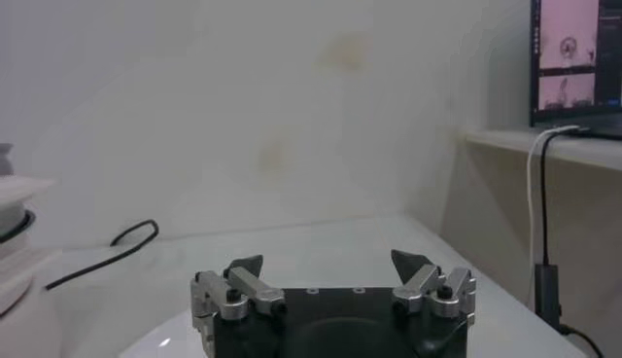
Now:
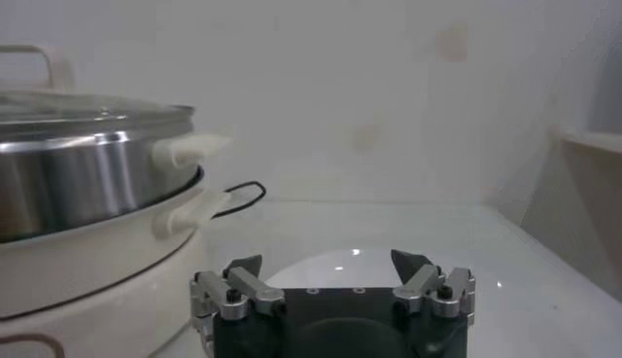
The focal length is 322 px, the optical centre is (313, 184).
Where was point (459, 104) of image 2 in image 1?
[362, 114]
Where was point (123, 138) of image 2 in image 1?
out of view
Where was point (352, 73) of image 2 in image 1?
[245, 89]
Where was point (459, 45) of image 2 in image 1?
[352, 53]
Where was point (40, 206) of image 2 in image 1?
out of view
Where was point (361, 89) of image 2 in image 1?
[257, 105]
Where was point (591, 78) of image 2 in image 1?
[481, 80]
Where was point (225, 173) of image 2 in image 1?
[114, 213]
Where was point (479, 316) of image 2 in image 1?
hidden
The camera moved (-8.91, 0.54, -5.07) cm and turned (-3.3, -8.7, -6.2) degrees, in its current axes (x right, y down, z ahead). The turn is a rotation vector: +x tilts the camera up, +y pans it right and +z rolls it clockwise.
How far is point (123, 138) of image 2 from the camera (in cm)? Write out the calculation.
Match in image 1: out of view, so can't triangulate
Depth by eye ≈ 24.0 cm
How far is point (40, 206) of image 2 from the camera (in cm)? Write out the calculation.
Match in image 1: out of view, so can't triangulate
Depth by eye ≈ 20.9 cm
